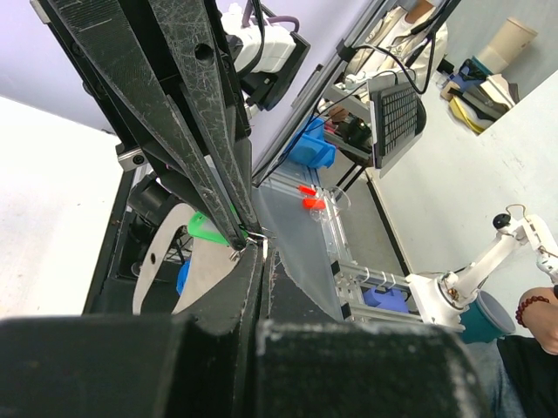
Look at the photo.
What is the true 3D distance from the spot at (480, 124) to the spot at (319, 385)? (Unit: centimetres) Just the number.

275.5

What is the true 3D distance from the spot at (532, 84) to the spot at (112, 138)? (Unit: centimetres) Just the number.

273.3

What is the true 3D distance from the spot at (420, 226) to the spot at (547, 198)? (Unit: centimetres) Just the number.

80.2

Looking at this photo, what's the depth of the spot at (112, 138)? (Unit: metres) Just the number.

0.752

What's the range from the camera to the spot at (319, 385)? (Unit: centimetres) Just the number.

3.0

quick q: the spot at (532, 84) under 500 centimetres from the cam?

Yep.

